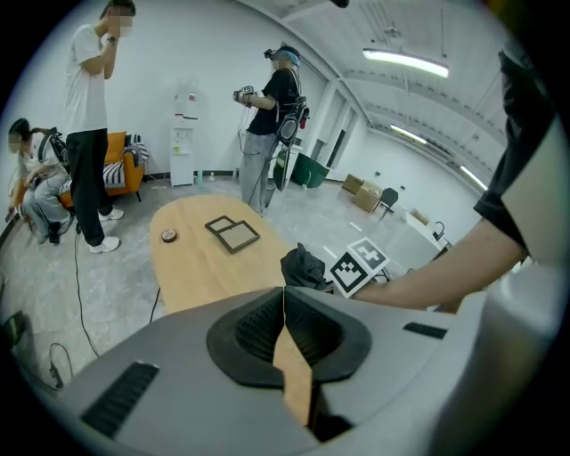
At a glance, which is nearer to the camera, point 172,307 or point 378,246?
point 172,307

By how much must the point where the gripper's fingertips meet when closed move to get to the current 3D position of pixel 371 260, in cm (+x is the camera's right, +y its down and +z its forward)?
(13.6, 0.3, 8.5)

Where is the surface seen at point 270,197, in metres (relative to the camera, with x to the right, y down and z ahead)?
(-0.168, -0.351, 1.595)

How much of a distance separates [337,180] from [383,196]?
2071 millimetres

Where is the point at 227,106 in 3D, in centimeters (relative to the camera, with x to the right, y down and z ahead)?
(-76.0, -161.2, 136.9)

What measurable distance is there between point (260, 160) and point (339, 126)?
351.7 centimetres

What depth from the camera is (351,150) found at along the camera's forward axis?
410.2 cm

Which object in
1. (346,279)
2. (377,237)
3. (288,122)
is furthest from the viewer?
(377,237)

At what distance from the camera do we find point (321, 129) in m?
2.98

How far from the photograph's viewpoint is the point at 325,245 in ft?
4.65

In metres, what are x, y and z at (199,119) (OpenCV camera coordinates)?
(-1.066, -1.352, 1.270)

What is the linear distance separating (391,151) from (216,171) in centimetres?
546.6

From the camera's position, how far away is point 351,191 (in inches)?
157.29

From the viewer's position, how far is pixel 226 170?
2007 millimetres

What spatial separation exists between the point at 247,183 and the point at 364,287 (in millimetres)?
1164

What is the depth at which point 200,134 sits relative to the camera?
140.0cm

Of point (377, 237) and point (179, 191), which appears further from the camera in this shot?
point (377, 237)

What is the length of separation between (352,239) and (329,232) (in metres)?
0.36

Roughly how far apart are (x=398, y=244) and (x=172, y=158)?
3.05 m

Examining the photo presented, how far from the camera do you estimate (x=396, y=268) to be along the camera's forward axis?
148.6 cm

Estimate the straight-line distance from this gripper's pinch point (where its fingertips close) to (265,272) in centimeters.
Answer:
36.5

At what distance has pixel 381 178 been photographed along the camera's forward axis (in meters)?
4.17

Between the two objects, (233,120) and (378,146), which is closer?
(233,120)

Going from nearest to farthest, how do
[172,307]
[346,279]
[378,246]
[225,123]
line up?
[346,279]
[172,307]
[225,123]
[378,246]

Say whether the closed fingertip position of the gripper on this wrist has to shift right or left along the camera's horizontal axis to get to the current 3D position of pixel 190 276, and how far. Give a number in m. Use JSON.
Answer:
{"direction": "left", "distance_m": 0.292}

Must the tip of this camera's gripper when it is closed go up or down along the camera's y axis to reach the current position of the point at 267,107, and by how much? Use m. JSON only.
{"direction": "up", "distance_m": 0.878}

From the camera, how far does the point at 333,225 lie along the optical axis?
6.035 feet
